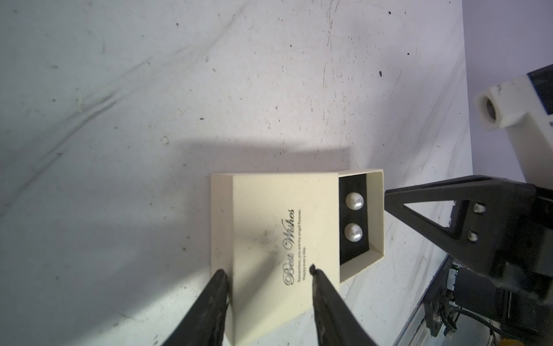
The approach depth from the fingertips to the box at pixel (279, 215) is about 1.0 in.
